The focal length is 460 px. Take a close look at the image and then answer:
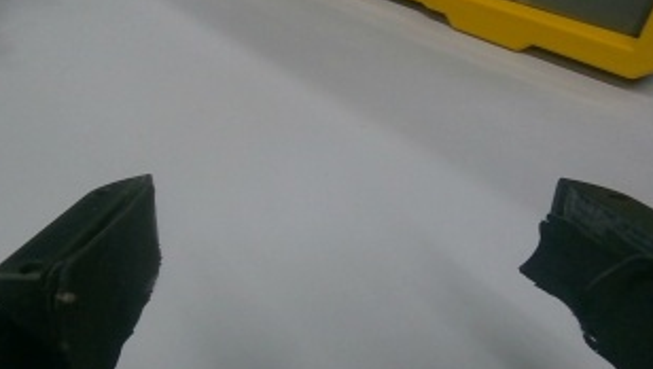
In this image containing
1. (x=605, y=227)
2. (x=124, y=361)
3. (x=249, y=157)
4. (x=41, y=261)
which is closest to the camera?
(x=41, y=261)

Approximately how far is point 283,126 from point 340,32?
0.383ft

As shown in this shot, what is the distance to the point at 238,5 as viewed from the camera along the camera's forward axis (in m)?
0.363

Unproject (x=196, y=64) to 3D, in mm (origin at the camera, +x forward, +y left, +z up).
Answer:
(294, 85, 78)

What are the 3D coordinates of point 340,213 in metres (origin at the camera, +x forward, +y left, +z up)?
(0.201, -0.006, -0.012)

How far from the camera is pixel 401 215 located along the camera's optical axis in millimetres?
201

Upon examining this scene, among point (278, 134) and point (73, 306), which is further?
point (278, 134)

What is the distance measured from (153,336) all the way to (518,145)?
19.0 centimetres

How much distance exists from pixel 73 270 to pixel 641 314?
8.5 centimetres

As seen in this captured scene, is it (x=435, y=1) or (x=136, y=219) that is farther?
(x=435, y=1)

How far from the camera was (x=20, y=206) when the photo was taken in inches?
7.92

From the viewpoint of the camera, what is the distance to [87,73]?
286 mm

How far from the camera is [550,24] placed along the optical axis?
0.280m

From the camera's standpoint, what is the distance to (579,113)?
25.8 centimetres

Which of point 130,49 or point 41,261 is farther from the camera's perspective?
point 130,49

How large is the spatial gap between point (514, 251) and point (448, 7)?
203mm

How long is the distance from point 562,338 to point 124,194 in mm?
150

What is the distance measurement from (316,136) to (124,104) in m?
0.116

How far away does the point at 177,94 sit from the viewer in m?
0.269

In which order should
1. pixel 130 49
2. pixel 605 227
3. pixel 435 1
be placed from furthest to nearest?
pixel 435 1 → pixel 130 49 → pixel 605 227

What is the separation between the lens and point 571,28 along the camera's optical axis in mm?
275

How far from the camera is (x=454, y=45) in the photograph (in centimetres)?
31.4

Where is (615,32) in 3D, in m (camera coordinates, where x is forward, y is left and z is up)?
(0.268, -0.164, 0.087)
